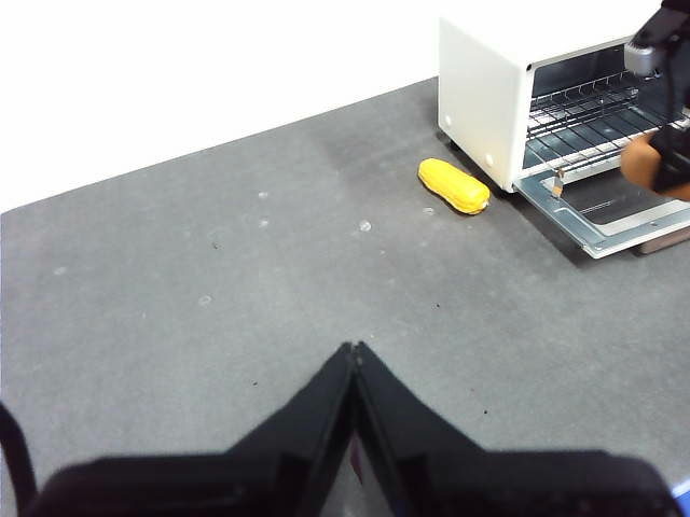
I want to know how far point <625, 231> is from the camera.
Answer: That's 533 mm.
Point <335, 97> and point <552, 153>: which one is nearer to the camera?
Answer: Looks like point <552, 153>.
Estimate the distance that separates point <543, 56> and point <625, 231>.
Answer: Around 207 mm, point to point.
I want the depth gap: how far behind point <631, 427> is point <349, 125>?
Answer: Depth difference is 440 mm.
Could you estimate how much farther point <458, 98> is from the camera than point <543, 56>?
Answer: Point <458, 98> is 159 mm farther back.
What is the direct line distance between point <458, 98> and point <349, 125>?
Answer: I get 242 mm.
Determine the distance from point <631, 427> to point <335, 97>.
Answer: Close to 722 mm.
